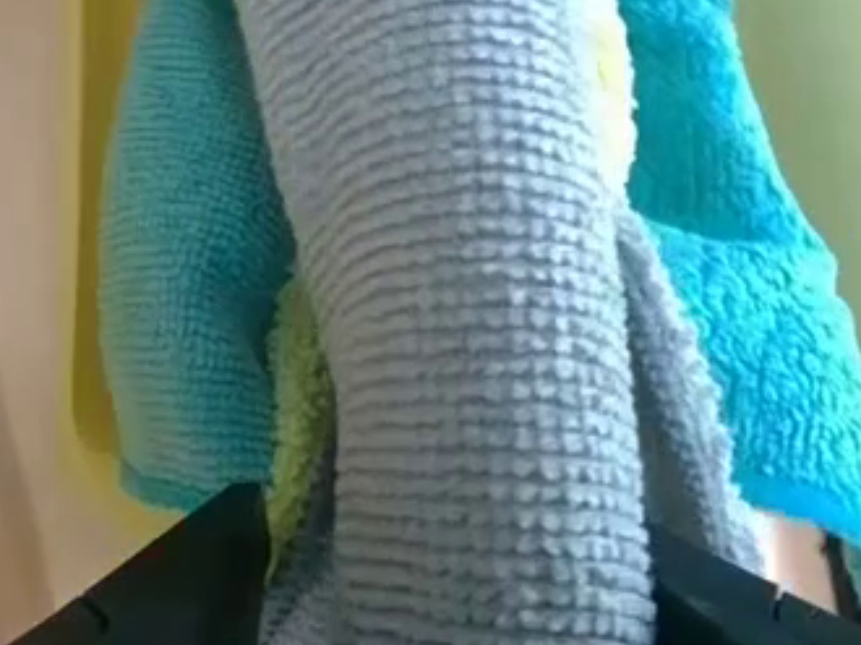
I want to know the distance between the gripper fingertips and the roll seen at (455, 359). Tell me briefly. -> Roughly 3.9cm.
